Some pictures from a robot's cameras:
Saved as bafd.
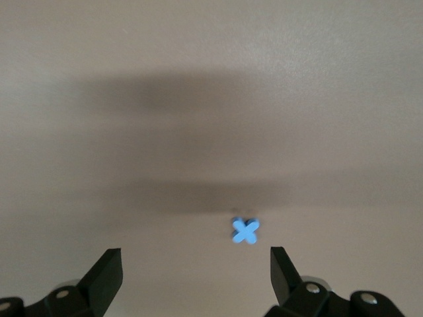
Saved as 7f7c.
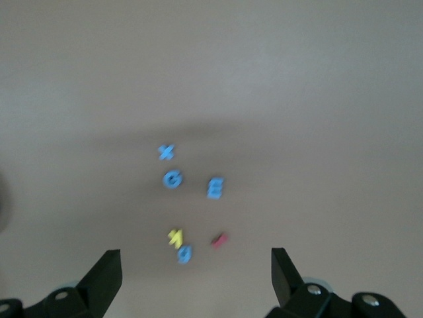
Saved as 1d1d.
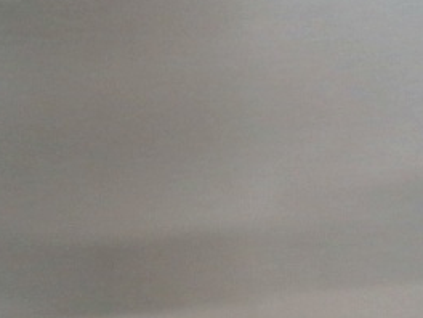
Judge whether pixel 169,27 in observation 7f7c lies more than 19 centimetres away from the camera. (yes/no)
yes
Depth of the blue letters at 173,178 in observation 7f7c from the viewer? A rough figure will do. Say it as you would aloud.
forty-nine centimetres
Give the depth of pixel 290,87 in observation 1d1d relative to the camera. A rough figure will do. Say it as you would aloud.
twenty-one centimetres
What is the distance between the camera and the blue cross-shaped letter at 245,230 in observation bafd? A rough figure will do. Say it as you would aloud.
twenty-four centimetres
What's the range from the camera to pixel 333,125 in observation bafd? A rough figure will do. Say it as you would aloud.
twenty-one centimetres
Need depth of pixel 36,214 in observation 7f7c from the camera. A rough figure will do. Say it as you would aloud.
fifty-two centimetres
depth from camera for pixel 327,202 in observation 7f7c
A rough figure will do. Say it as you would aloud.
forty-nine centimetres
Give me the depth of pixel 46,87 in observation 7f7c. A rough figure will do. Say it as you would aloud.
forty-six centimetres
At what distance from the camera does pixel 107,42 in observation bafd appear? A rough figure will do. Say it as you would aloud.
twenty-one centimetres
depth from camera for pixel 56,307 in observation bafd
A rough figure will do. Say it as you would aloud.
ten centimetres
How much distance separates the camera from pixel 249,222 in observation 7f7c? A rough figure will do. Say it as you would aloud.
fifty-one centimetres
